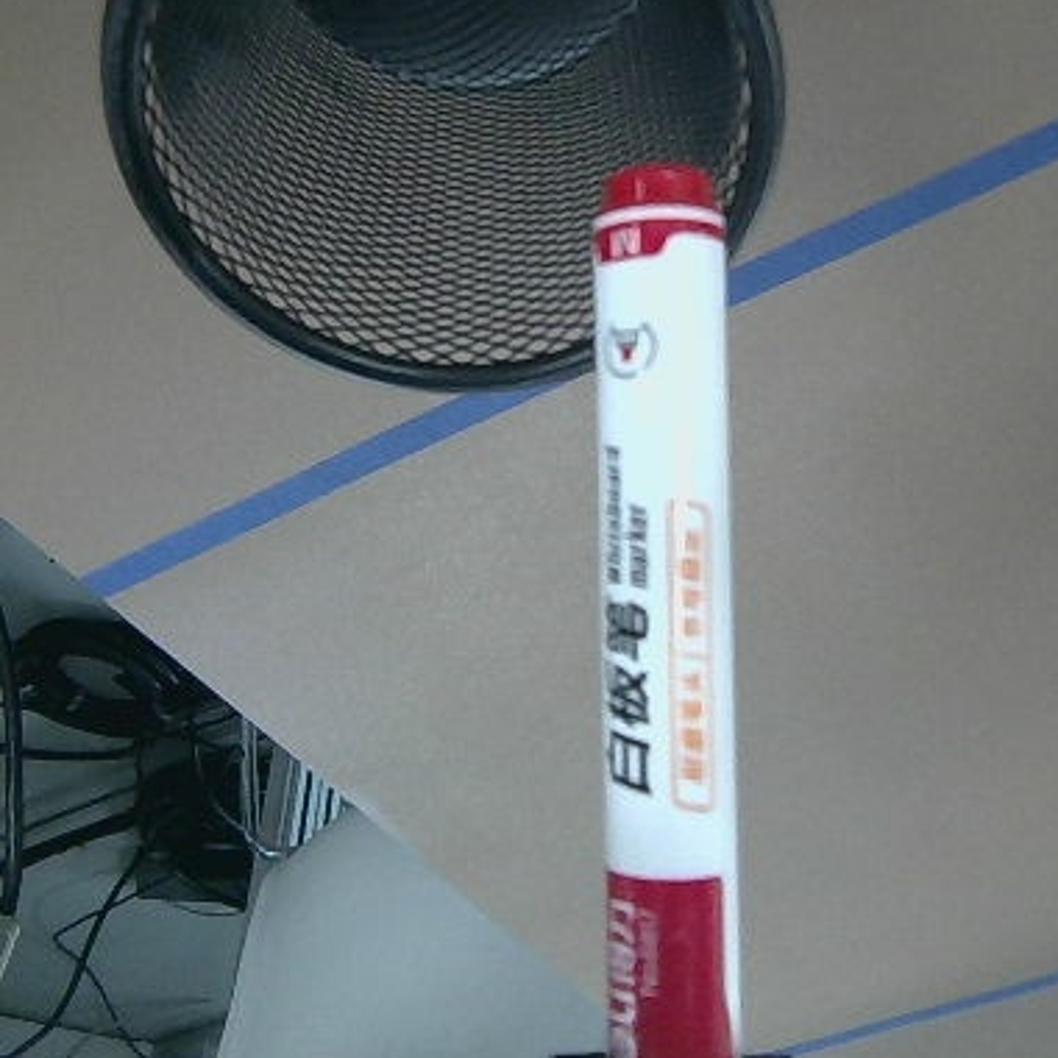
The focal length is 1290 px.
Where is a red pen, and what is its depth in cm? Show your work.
Location: (666, 622)
Edges: (606, 633), (734, 631)
Size in pixels = √((734 − 606)² + (633 − 631)²) = 128 px
Physical size ≈ 1.3 cm
Distance = focal length × physical size / size in pixels = 1290 × 1.3 / 128 = 13.1 cm
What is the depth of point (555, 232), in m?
0.23
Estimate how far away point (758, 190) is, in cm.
18.8
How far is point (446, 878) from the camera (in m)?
0.50
